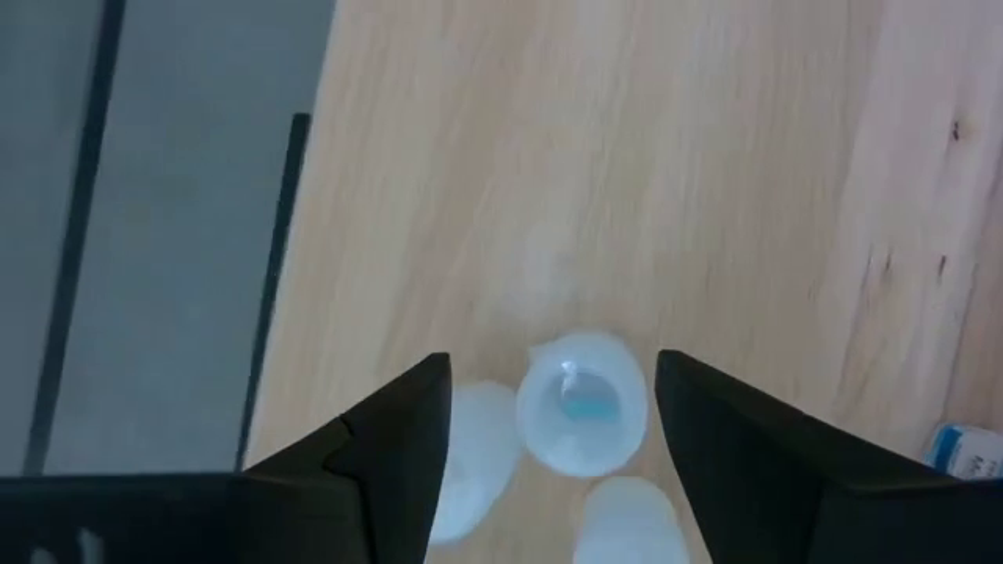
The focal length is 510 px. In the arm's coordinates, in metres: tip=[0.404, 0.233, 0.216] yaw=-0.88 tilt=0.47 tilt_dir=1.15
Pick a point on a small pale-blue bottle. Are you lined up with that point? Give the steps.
Small pale-blue bottle: pixel (583, 403)
Going straight down, the gripper lands at: (561, 370)
Error right in the picture ≈ 0.005 m
Error up in the picture ≈ -0.008 m
Picture right, in the arm's axes = (cos(yaw), sin(yaw)) = (cos(-0.88), sin(-0.88)) = (0.637, -0.771)
Picture up, in the arm's axes = (-sin(yaw), cos(yaw)) = (0.771, 0.637)
Move = error right × picture right + error up × picture up = 0.005 × (0.637, -0.771) + (-0.008) × (0.771, 0.637) = (-0.003, -0.009) m
Target = tip + move = (0.404, 0.233) + (-0.003, -0.009) = (0.401, 0.224) m
Distance to move = √((-0.003)² + (-0.009)²) = 0.009 m
Lined up (within 0.02 m)? 0.009 < 0.02, so yes
